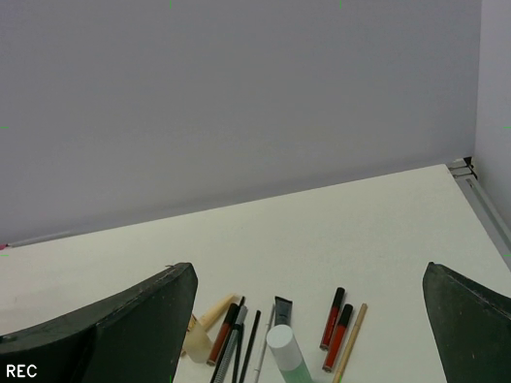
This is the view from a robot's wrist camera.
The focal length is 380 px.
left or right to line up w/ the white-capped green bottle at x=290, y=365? left
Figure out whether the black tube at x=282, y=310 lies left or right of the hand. left
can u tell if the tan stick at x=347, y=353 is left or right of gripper right
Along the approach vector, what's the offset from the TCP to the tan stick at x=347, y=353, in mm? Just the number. 111
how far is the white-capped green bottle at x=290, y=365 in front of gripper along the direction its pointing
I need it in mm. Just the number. 71
